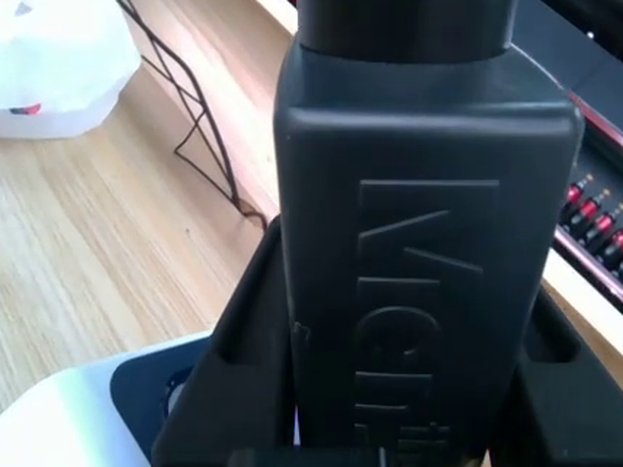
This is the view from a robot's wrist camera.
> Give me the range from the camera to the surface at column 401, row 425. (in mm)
81 mm
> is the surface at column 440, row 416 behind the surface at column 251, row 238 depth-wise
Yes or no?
no
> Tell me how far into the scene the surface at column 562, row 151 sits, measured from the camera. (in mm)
53 mm
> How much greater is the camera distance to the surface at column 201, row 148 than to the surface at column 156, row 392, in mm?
401 mm
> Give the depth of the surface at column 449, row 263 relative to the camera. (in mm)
62 mm
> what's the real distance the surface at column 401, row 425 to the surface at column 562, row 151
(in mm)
53 mm
